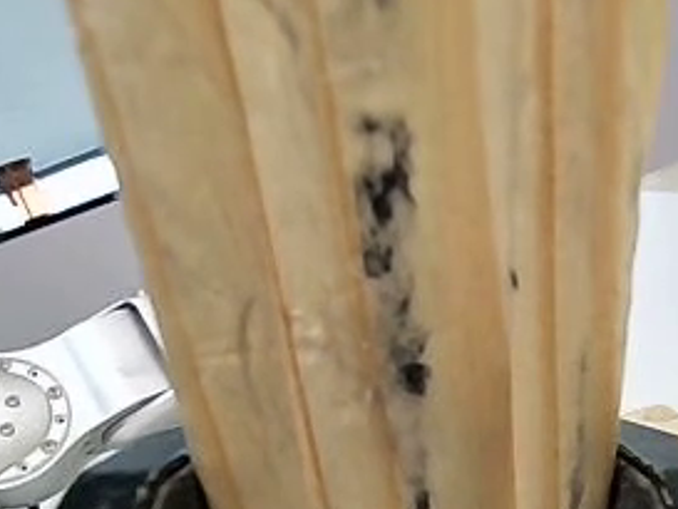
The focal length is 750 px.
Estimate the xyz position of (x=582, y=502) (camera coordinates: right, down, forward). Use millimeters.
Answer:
(24, 24, 71)

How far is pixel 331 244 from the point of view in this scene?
0.205 ft

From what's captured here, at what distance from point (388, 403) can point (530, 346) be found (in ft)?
0.04

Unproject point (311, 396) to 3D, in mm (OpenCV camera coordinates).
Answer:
(-2, 12, 65)

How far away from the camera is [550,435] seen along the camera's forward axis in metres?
0.07

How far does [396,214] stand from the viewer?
6.2cm

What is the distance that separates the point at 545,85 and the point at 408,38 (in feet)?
0.04

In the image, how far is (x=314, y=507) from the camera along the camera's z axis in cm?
6.9

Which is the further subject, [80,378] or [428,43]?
[80,378]

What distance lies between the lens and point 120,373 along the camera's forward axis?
33.6cm

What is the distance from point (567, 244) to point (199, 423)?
3.7 centimetres

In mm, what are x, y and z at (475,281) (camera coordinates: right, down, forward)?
(11, 2, 62)

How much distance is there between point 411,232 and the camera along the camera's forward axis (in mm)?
62

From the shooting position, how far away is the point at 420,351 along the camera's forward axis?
6.3cm

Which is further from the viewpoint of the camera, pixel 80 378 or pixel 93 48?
pixel 80 378

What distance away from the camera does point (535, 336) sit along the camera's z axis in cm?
6.4

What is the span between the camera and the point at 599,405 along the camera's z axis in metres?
0.07
